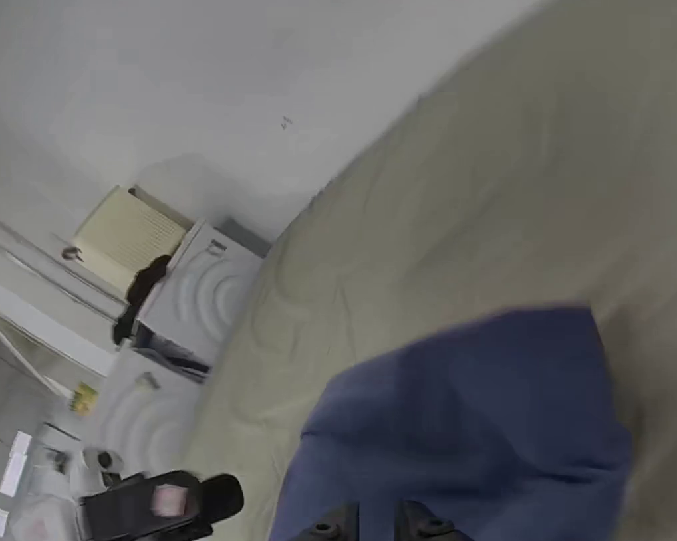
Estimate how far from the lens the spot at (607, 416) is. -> 11.6 cm
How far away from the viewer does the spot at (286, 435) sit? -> 39.4 cm
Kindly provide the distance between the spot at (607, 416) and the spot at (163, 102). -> 166.5 cm
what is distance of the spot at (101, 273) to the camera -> 163.0 cm
